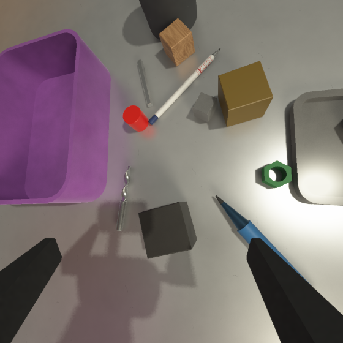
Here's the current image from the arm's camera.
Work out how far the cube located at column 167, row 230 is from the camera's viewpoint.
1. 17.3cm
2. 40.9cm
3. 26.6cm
1
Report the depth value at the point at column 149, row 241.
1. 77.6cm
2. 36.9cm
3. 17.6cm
3
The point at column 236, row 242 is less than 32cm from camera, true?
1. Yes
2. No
1
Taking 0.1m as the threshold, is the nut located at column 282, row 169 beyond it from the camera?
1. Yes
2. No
1
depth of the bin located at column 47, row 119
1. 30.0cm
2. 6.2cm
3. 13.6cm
1
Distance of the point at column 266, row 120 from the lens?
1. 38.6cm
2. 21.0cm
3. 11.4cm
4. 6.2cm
2
